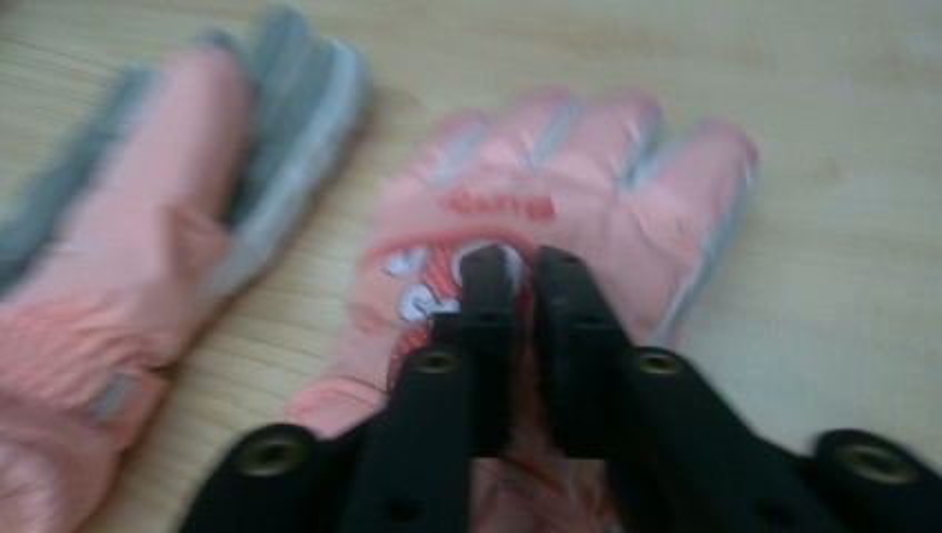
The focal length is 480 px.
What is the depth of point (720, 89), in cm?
20.4
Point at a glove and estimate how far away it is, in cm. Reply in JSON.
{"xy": [132, 276], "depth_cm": 13.0}
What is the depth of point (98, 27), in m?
0.265
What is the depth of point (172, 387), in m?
0.155
